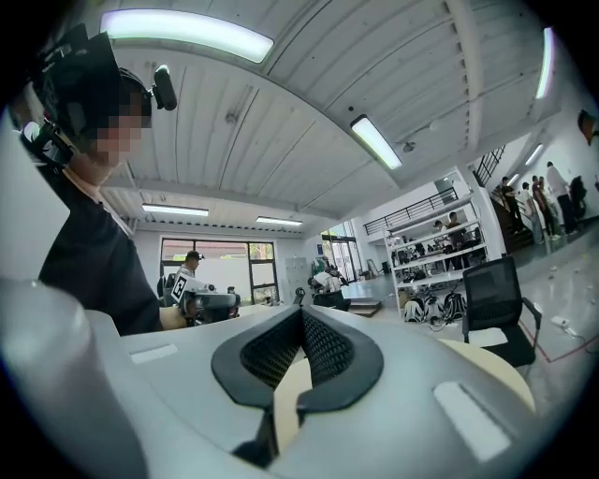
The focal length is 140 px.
Q: Seen from the camera, which is farther off, pixel x=363, y=239 or pixel x=220, y=212? Tell me briefly.
A: Pixel x=363, y=239, by depth.
Q: Verify: pixel x=259, y=182 has smaller depth from the camera than pixel x=391, y=229.
A: Yes.
Q: Determine the distance from pixel x=259, y=182 to pixel x=187, y=251. No need to be exact. Tell me briefly.
A: 3.1 metres
Q: Which one is more in the foreground, pixel x=187, y=251 or pixel x=211, y=152? Tell me briefly.
A: Pixel x=211, y=152.
